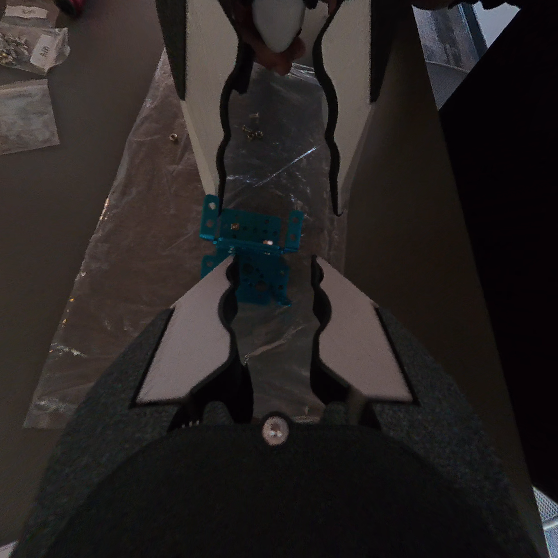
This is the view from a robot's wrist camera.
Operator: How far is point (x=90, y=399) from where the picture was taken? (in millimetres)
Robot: 61
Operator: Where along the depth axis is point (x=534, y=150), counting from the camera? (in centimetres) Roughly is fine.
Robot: 16
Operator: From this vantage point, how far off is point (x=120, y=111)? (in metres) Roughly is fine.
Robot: 0.18
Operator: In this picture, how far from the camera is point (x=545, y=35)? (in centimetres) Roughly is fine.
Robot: 16
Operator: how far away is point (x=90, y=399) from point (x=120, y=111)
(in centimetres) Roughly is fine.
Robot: 22
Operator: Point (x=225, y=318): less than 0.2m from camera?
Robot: Yes.
